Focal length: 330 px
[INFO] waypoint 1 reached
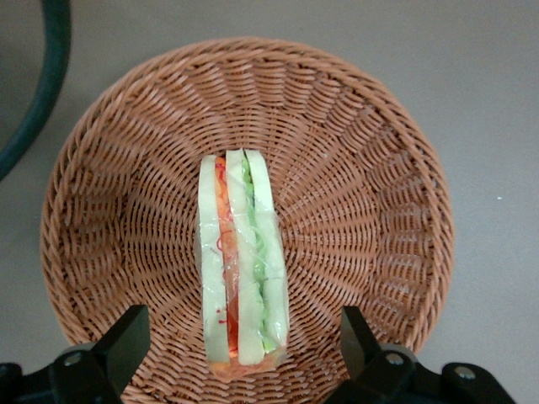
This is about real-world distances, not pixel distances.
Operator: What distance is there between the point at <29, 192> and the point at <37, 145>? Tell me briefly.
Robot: Straight line: 4.0 centimetres.
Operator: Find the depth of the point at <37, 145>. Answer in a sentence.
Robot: That's 27.2 centimetres.
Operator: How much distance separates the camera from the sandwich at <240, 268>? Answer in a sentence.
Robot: I'd say 18.9 centimetres.
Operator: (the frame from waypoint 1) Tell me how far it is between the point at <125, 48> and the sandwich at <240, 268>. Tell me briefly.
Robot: Roughly 21.0 centimetres in a straight line.
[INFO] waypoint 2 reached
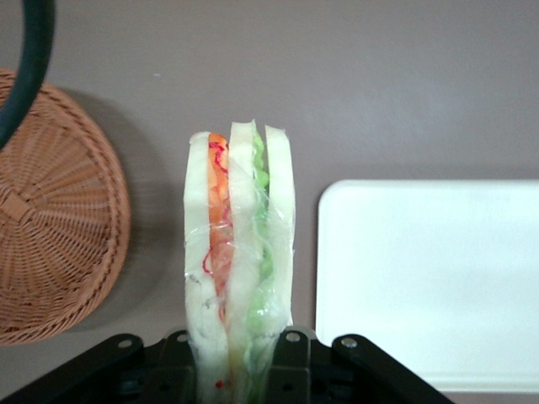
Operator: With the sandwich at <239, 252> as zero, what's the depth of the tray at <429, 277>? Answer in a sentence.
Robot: My estimate is 28.2 centimetres.
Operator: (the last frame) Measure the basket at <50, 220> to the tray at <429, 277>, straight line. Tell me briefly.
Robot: About 45.6 centimetres.
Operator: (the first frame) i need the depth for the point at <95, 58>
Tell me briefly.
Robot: 26.7 centimetres.
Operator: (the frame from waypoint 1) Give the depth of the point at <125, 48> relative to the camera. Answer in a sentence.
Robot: It's roughly 26.7 centimetres from the lens.
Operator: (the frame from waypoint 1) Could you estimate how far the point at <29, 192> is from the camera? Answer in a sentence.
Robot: The point at <29, 192> sits about 27.6 centimetres away.
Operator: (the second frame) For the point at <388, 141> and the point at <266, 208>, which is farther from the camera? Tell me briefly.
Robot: The point at <388, 141>.
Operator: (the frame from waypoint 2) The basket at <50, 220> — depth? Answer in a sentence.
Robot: The basket at <50, 220> sits about 37.5 centimetres away.
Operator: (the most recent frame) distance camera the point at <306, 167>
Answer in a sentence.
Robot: That's 38.6 centimetres.
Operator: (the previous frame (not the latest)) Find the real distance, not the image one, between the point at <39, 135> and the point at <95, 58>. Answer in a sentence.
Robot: I'd say 8.0 centimetres.
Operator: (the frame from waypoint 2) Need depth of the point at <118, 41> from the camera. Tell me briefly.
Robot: Depth: 36.8 centimetres.
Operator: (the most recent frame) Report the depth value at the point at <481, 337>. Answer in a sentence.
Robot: I'd estimate 40.9 centimetres.
